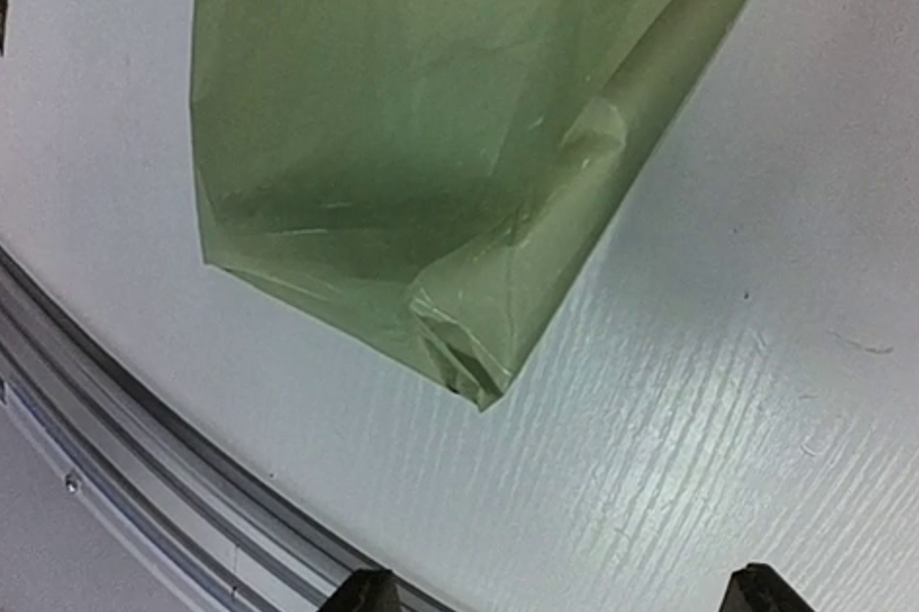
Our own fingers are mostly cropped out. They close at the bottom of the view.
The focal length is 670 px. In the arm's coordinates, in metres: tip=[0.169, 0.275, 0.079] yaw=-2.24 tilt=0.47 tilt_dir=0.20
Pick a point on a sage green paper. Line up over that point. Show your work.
Sage green paper: pixel (467, 0)
Going straight down, the gripper lands at: (683, 410)
Gap right in the picture ≈ -0.061 m
Gap up in the picture ≈ 0.109 m
Picture right, in the arm's axes = (cos(yaw), sin(yaw)) = (cos(-2.24), sin(-2.24)) = (-0.620, -0.784)
Picture up, in the arm's axes = (-sin(yaw), cos(yaw)) = (0.784, -0.620)
Move = gap right × picture right + gap up × picture up = -0.061 × (-0.620, -0.784) + 0.109 × (0.784, -0.620) = (0.123, -0.020) m
Goal = tip + move = (0.169, 0.275) + (0.123, -0.020) = (0.292, 0.255) m
Distance to move = √(0.123² + (-0.020)²) = 0.125 m
Lined up before the move (within 0.02 m)? 0.125 ≥ 0.02, so no
